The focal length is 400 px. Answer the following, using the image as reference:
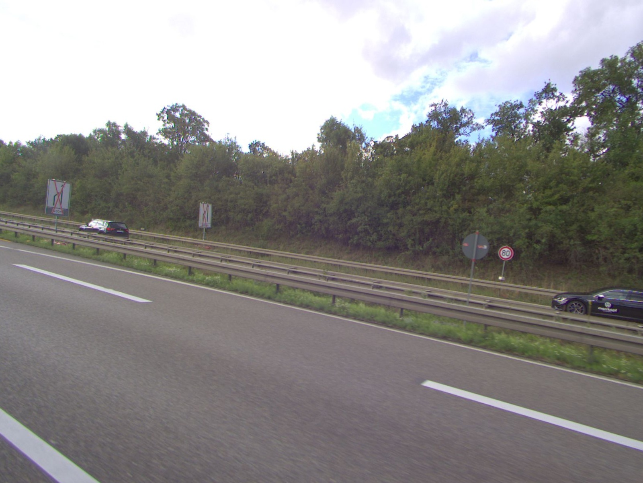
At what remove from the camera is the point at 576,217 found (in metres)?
23.3

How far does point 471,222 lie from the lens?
82.8ft

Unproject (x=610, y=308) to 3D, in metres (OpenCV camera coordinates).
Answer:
(11.36, 2.55, 15.31)

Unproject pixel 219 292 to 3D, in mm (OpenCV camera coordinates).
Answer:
(-2893, 1400, 11245)

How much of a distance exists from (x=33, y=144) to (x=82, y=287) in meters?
76.6

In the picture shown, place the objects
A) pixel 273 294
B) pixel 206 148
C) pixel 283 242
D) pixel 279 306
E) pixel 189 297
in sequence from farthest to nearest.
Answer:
pixel 206 148 → pixel 283 242 → pixel 273 294 → pixel 279 306 → pixel 189 297

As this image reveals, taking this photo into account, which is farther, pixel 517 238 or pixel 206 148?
pixel 206 148

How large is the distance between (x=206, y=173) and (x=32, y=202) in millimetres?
31020

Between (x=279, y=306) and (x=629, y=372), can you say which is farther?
(x=279, y=306)

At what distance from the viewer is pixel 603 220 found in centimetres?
2201

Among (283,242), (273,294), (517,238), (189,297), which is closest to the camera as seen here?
(189,297)

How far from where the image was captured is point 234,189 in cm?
3855

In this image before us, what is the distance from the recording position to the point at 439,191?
27.7m

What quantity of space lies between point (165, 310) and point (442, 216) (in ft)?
71.6

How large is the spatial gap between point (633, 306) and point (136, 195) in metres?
45.2

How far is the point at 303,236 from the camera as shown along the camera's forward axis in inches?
1268

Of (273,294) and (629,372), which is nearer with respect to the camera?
(629,372)

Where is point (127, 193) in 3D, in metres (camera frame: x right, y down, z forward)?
(-21.77, -5.16, 45.11)

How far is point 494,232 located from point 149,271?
64.0ft

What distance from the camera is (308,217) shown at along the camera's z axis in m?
32.5

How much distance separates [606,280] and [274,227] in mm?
22779

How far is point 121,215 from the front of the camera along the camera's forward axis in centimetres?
4274

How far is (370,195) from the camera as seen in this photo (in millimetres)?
29278
